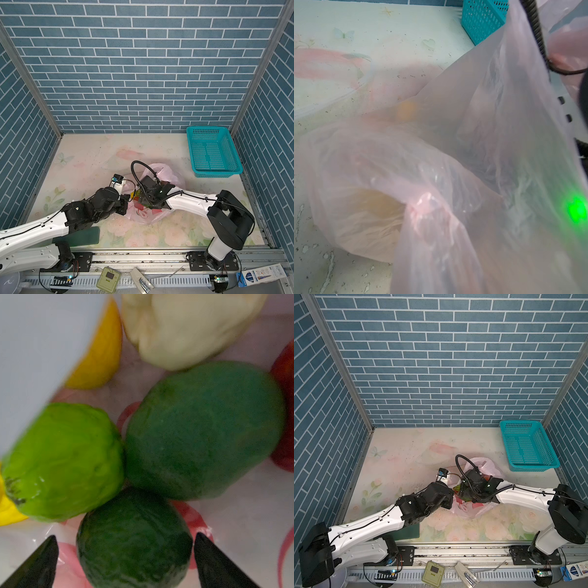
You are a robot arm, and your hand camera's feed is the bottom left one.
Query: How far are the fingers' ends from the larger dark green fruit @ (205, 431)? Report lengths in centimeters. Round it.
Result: 7 cm, roughly.
